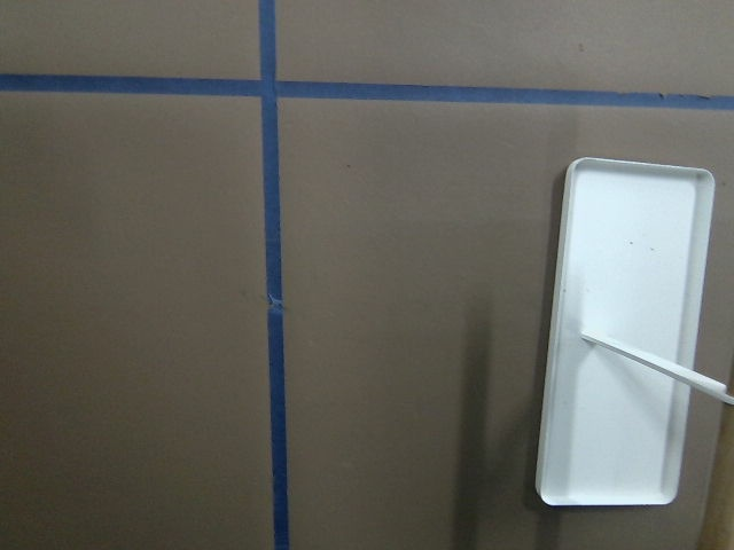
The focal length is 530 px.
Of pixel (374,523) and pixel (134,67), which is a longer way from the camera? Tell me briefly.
For pixel (374,523) versus pixel (134,67), the deeper object is pixel (374,523).
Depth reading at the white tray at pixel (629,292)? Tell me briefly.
The white tray at pixel (629,292) sits 14.7 inches from the camera.
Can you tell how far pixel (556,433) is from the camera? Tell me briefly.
Along the camera's viewing axis, pixel (556,433) is 14.8 inches out.
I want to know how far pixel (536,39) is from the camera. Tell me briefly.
The estimated depth of pixel (536,39) from the camera is 13.7 inches.
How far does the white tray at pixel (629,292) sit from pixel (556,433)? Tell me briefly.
The real-world distance between pixel (556,433) and the white tray at pixel (629,292) is approximately 4.4 inches.
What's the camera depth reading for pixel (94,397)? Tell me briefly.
Pixel (94,397) sits 13.1 inches from the camera.
